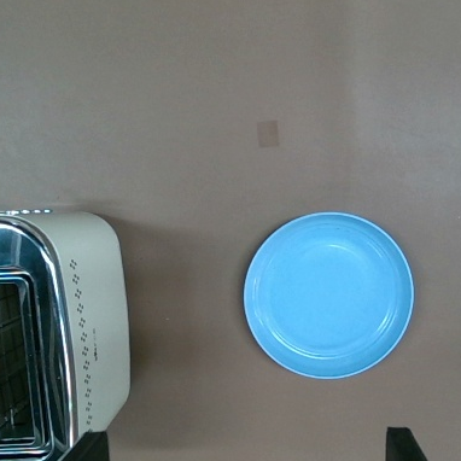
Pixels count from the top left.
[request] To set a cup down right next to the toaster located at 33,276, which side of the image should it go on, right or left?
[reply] left
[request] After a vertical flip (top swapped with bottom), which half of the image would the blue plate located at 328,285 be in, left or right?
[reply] right
